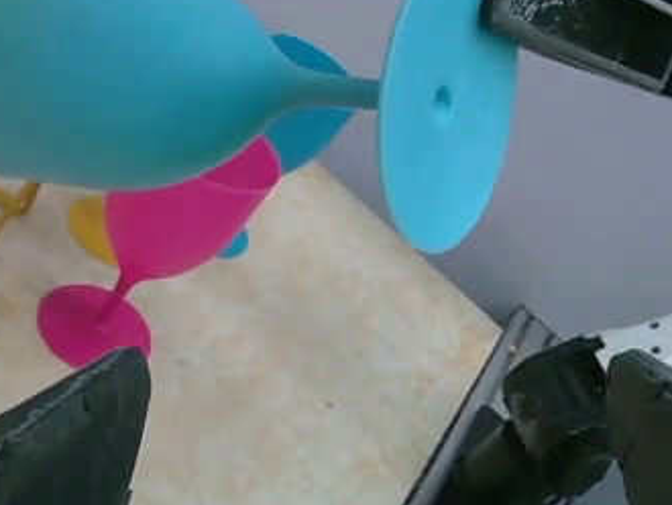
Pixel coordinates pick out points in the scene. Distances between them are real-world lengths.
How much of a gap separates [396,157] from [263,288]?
482 millimetres

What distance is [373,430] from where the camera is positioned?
1.967 ft

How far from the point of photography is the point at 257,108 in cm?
22.0

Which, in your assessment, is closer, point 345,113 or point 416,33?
point 416,33

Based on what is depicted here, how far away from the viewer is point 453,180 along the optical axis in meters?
0.197

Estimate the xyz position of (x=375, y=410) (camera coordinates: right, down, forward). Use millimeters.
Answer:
(31, 123, 617)

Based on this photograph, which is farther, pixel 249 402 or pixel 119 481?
pixel 249 402

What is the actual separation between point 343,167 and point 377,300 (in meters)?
0.198

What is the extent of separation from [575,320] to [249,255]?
0.386 m

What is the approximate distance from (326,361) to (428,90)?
0.464 m

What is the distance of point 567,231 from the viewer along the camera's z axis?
2.696ft

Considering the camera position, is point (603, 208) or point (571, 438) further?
point (603, 208)

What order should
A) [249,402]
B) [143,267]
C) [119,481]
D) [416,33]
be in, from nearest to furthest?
[119,481]
[416,33]
[143,267]
[249,402]

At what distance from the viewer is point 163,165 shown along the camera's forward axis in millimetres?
231

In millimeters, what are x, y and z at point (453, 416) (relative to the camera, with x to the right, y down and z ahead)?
(100, 139, 669)

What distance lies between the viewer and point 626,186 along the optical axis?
30.77 inches

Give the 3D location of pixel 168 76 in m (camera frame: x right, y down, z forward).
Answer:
(-0.044, -0.046, 0.213)

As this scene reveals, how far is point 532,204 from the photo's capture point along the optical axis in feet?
2.716

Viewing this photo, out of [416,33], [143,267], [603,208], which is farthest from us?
[603,208]

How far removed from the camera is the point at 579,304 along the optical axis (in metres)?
0.843

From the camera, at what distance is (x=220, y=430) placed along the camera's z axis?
51.6cm

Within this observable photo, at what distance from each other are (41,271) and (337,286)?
0.265 m
